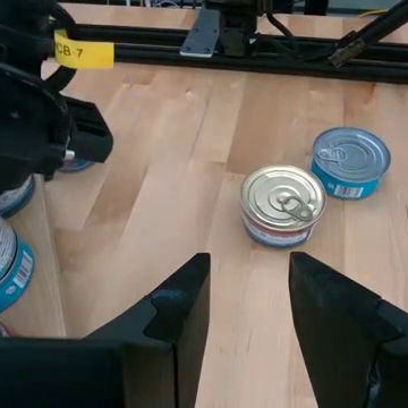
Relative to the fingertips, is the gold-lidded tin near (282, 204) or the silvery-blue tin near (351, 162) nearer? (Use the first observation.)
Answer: the gold-lidded tin
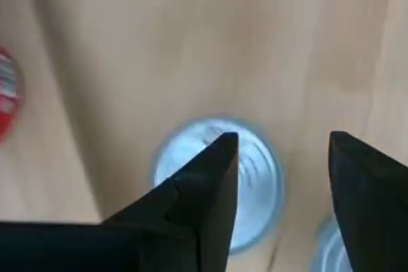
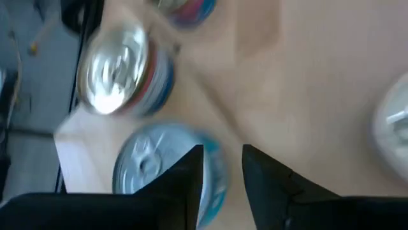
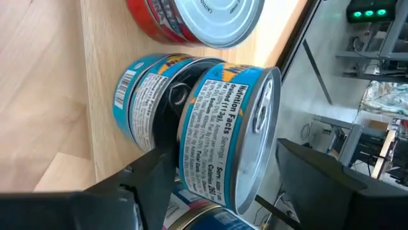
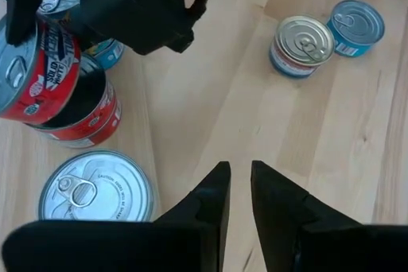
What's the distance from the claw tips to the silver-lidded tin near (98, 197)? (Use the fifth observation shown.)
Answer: approximately 15.0 cm
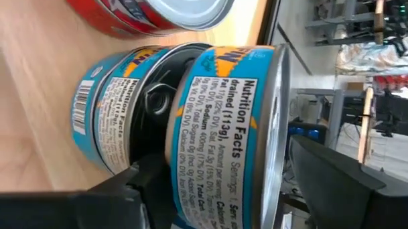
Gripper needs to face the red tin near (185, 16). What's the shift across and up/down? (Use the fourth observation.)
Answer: left 2.1 cm and up 6.7 cm
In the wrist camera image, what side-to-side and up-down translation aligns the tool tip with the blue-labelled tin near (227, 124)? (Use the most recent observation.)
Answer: left 0.6 cm and up 2.7 cm
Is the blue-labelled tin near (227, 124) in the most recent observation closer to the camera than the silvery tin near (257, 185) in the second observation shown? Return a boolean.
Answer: true
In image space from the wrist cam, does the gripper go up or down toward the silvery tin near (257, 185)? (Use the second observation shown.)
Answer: down
